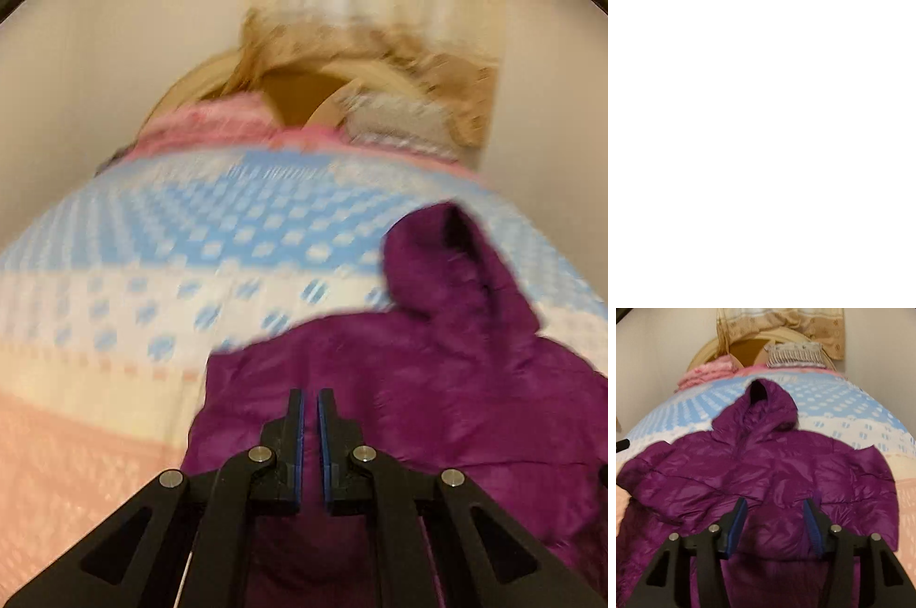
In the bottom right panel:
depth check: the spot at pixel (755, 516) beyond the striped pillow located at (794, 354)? No
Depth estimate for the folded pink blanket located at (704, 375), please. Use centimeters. 100.8 centimeters
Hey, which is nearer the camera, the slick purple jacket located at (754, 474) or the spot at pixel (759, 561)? The spot at pixel (759, 561)
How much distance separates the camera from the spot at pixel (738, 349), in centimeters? 117.4 centimeters
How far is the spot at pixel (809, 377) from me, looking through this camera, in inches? 28.1 inches
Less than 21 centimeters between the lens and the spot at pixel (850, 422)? No
